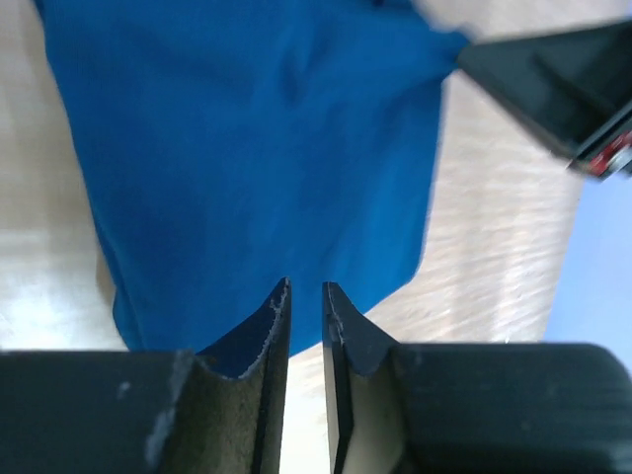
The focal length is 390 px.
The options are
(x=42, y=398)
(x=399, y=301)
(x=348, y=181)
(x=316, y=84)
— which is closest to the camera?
(x=42, y=398)

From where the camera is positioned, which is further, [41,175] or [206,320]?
[206,320]

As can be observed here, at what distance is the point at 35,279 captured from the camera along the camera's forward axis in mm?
166

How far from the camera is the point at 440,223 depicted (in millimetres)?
366

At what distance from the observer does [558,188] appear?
1.781ft

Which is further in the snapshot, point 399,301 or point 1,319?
point 399,301

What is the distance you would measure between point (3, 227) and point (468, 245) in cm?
38.5

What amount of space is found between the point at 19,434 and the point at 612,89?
24.2cm

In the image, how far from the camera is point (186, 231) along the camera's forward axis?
0.192 metres

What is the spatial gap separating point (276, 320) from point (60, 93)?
0.133 metres

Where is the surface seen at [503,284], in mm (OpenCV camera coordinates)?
(240, 59, 498)

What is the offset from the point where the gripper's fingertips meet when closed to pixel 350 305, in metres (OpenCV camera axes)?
(0.013, 0.001, -0.035)

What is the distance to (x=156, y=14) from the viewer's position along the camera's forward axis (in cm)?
15.9

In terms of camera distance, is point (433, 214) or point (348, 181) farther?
point (433, 214)

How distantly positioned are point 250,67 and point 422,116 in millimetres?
131

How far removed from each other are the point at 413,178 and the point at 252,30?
0.151 m

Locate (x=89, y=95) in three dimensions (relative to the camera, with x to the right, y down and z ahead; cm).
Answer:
(-9.4, -5.9, 15.8)

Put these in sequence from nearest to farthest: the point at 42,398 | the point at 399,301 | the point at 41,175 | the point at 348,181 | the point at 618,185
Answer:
1. the point at 42,398
2. the point at 41,175
3. the point at 348,181
4. the point at 399,301
5. the point at 618,185

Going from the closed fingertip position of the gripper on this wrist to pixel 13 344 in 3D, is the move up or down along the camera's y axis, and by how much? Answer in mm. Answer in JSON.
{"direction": "down", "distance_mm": 28}

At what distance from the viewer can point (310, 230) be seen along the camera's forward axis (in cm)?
23.6

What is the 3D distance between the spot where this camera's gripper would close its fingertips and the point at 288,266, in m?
0.083

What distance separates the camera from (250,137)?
0.663 feet

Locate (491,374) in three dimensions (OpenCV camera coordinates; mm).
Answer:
(15, 11, 33)

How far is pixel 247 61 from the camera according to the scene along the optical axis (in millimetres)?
184

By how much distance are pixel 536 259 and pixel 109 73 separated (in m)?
0.573

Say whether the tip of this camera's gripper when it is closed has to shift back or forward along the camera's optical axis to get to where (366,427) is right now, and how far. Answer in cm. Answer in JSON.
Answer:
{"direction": "back", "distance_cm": 9.5}

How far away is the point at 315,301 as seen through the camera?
0.248 meters
